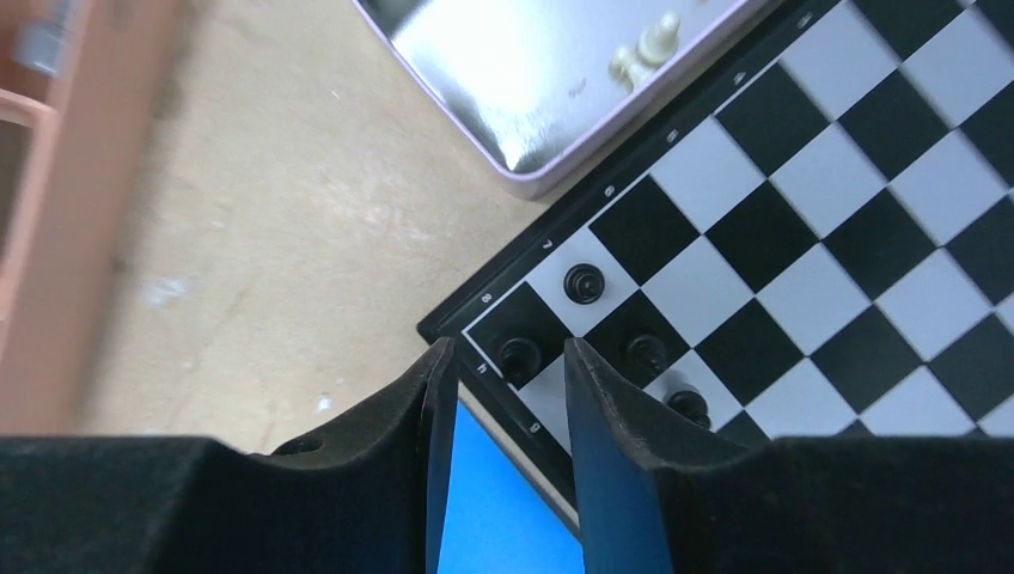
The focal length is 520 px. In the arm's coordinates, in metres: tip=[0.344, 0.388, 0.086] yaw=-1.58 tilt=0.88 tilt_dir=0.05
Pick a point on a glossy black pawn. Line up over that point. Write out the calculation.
Glossy black pawn: at (582, 280)
Where the gripper would land: (521, 331)
Error right in the picture ≈ 0.023 m
Error up in the picture ≈ 0.020 m
Picture right, in the arm's axes = (cos(yaw), sin(yaw)) = (cos(-1.58), sin(-1.58)) = (-0.009, -1.000)
Picture up, in the arm's axes = (-sin(yaw), cos(yaw)) = (1.000, -0.009)
Move = error right × picture right + error up × picture up = 0.023 × (-0.009, -1.000) + 0.020 × (1.000, -0.009) = (0.020, -0.023) m
Target = tip + move = (0.344, 0.388) + (0.020, -0.023) = (0.364, 0.365) m
Length of the move = √(0.020² + (-0.023)²) = 0.030 m
Lined up before moving (within 0.02 m)? 0.030 ≥ 0.02, so no
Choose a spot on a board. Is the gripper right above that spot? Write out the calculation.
Board: at (790, 224)
Where the gripper would land: (521, 331)
Error right in the picture ≈ 0.103 m
Error up in the picture ≈ 0.042 m
Picture right, in the arm's axes = (cos(yaw), sin(yaw)) = (cos(-1.58), sin(-1.58)) = (-0.009, -1.000)
Picture up, in the arm's axes = (-sin(yaw), cos(yaw)) = (1.000, -0.009)
Move = error right × picture right + error up × picture up = 0.103 × (-0.009, -1.000) + 0.042 × (1.000, -0.009) = (0.041, -0.103) m
Target = tip + move = (0.344, 0.388) + (0.041, -0.103) = (0.385, 0.285) m
Length of the move = √(0.041² + (-0.103)²) = 0.111 m
Lined up (within 0.02 m)? 0.111 ≥ 0.02, so no
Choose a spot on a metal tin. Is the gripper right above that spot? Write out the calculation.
Metal tin: at (505, 59)
Where the gripper would land: (521, 331)
Error right in the picture ≈ -0.008 m
Error up in the picture ≈ 0.111 m
Picture right, in the arm's axes = (cos(yaw), sin(yaw)) = (cos(-1.58), sin(-1.58)) = (-0.009, -1.000)
Picture up, in the arm's axes = (-sin(yaw), cos(yaw)) = (1.000, -0.009)
Move = error right × picture right + error up × picture up = -0.008 × (-0.009, -1.000) + 0.111 × (1.000, -0.009) = (0.111, 0.007) m
Target = tip + move = (0.344, 0.388) + (0.111, 0.007) = (0.455, 0.395) m
Length of the move = √(0.111² + 0.007²) = 0.111 m
Lined up (within 0.02 m)? 0.111 ≥ 0.02, so no
